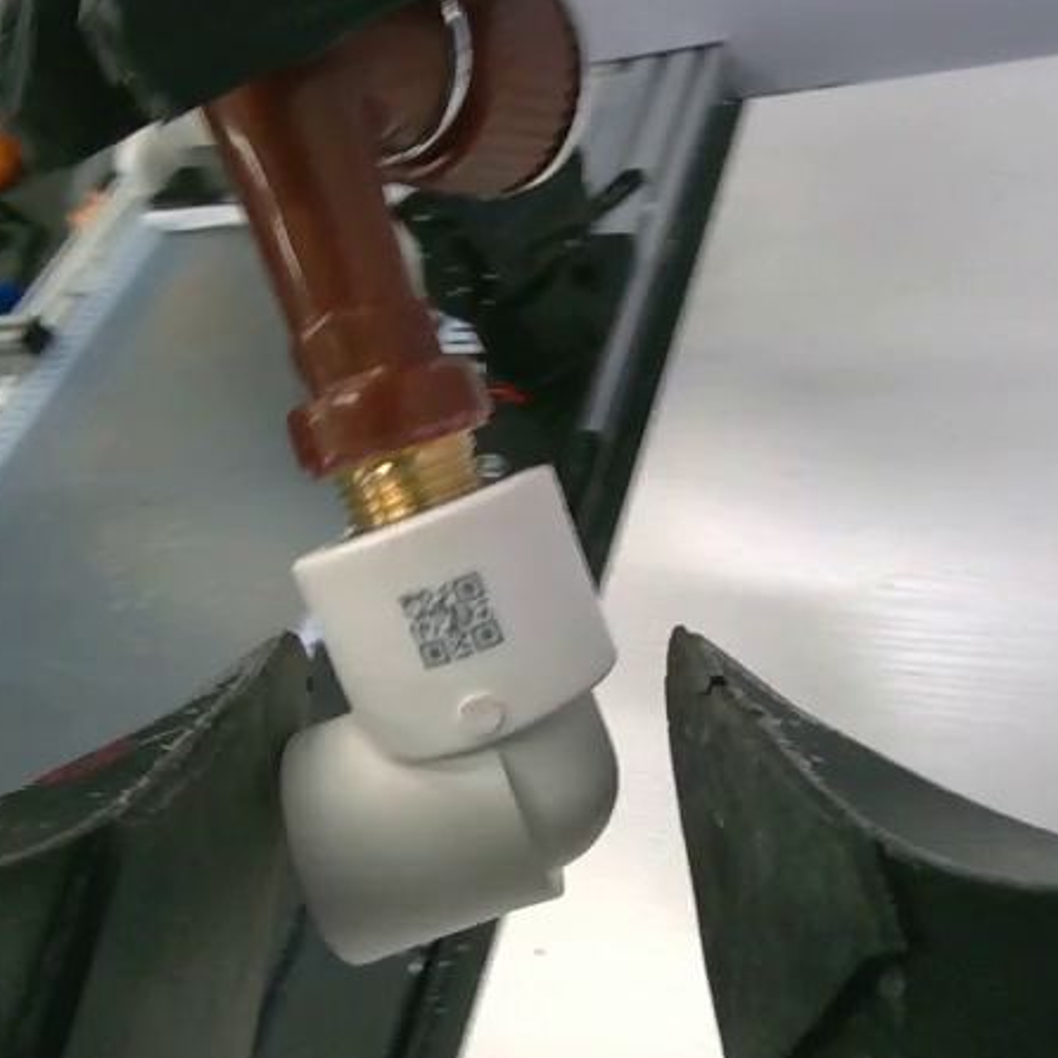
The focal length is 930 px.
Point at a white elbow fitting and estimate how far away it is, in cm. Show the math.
Location: (444, 802)
Opposite edges: (377, 532), (507, 908)
Size in the image = sqrt((507 - 377)^2 + (908 - 532)^2) = 398 px
Real size: about 5.3 cm
Depth = focal length * real size / size in the image = 930 * 5.3 / 398 = 12.4 cm
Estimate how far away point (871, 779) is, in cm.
8.9
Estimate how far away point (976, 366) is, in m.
0.437
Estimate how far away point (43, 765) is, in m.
0.509
